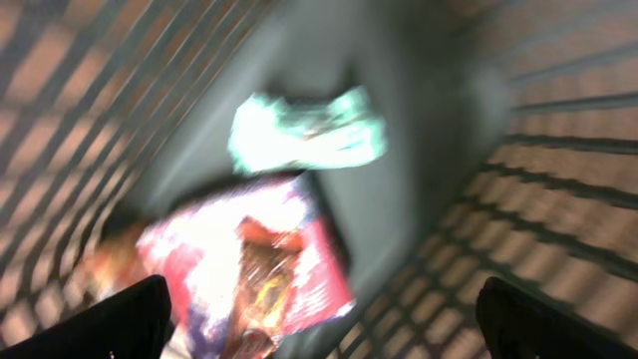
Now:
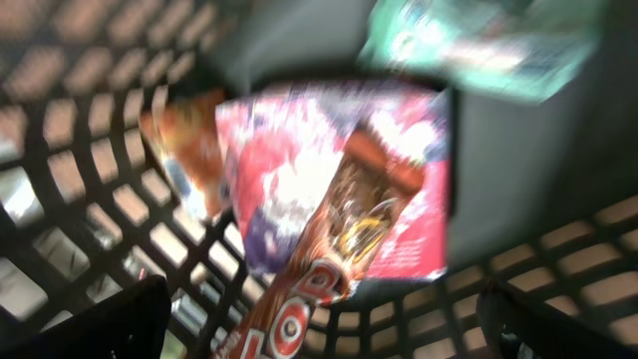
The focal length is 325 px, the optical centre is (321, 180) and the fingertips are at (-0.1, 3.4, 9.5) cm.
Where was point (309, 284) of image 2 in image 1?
[243, 353]
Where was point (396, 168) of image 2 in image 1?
[278, 237]
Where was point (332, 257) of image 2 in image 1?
[254, 324]
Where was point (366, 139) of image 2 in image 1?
[251, 224]
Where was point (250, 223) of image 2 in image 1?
[186, 323]
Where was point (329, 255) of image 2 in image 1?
[251, 323]
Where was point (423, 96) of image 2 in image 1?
[285, 182]
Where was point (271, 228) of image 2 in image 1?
[203, 320]
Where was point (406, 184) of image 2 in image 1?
[291, 247]
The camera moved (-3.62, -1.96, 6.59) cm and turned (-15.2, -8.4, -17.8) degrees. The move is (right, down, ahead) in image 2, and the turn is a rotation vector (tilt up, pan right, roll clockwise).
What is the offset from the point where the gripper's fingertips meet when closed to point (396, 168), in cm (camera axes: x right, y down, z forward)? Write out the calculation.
Same point in image 1: (278, 237)
Lens distortion: small
Without the rotation = (278, 237) rotated by (15.2, 8.4, 17.8) degrees = (324, 143)
Shift in x = 324 − 396 = -72 px
Pixels from centre = 324 − 321 = 3 px
Depth = (focal length × move right − pixels from centre × move ahead) ÷ shift = (325 × (-3.62) − 3 × 6.59) ÷ (-72) = (-1176.5 − 19.77) ÷ (-72) = -1196.27 ÷ (-72) = 16.6 cm
Right of the camera = (x − centre x) × depth ÷ focal length = (396 − 321) × 16.6 ÷ 325 = 3.8 cm
Down from the camera = (y − centre y) × depth ÷ focal length = (168 − 180) × 16.6 ÷ 325 = -0.6 cm
From the fingertips = (right, down, depth) − fingertips = (3.8, -0.6, 16.6) − (-0.1, 3.4, 9.5) = (3.9, -4.0, 7.1) cm
Between the fingers? no
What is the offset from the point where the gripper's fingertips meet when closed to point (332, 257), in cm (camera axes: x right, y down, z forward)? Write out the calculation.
Same point in image 1: (254, 324)
Lens distortion: small
Without the rotation = (254, 324) rotated by (15.2, 8.4, 17.8) degrees = (281, 211)
Shift in x = 281 − 332 = -51 px
Pixels from centre = 281 − 321 = -40 px
Depth = (focal length × move right − pixels from centre × move ahead) ÷ shift = (325 × (-3.62) − (-40) × 6.59) ÷ (-51) = (-1176.5 − (-263.6)) ÷ (-51) = -912.9 ÷ (-51) = 17.9 cm
Right of the camera = (x − centre x) × depth ÷ focal length = (332 − 321) × 17.9 ÷ 325 = 0.6 cm
Down from the camera = (y − centre y) × depth ÷ focal length = (257 − 180) × 17.9 ÷ 325 = 4.2 cm
From the fingertips = (right, down, depth) − fingertips = (0.6, 4.2, 17.9) − (-0.1, 3.4, 9.5) = (0.7, 0.8, 8.4) cm
Between the fingers? no
